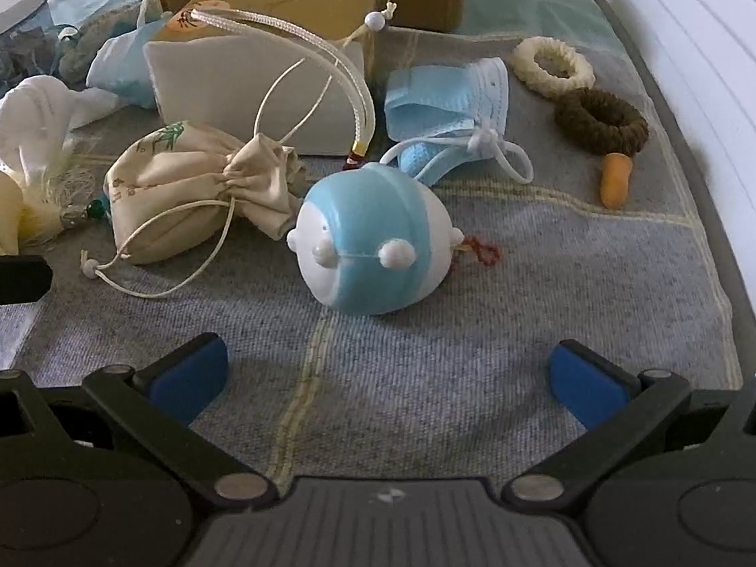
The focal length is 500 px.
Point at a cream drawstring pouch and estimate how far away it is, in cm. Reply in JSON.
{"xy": [185, 163], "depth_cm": 17.1}
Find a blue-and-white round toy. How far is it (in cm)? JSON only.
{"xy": [372, 242], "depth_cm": 13.6}
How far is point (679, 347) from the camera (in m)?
0.153
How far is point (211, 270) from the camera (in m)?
0.174
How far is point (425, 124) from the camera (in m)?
0.186
